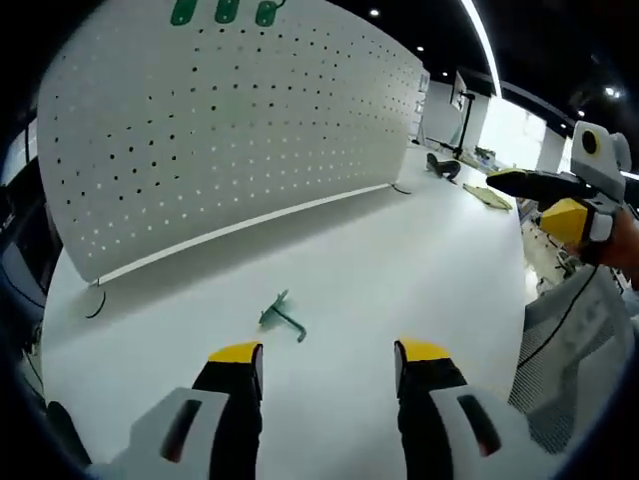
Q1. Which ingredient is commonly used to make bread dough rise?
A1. Yeast

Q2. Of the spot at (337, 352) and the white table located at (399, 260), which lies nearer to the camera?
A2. spot at (337, 352)

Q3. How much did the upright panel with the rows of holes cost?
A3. The panel's price cannot be determined from the photo.

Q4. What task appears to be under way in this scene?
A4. Hanging green hooks on a pegboard

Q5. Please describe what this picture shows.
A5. A gripper with yellow-tipped fingers faces a white table on which a small green hook lies before a white perforated board, while another gripper-like device is visible at the right.

